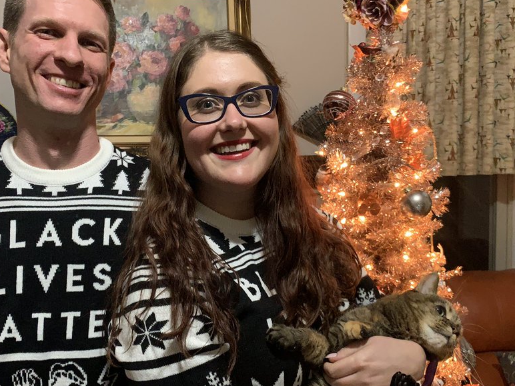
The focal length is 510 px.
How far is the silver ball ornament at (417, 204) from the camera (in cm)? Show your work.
Endpoints: (403, 203), (432, 203)
True size ≈ 10.6 cm
Apparent size = 432 − 403 = 29 px
Distance = focal length × true size / apparent size = 510 × 10.6 / 29 = 186.4 cm
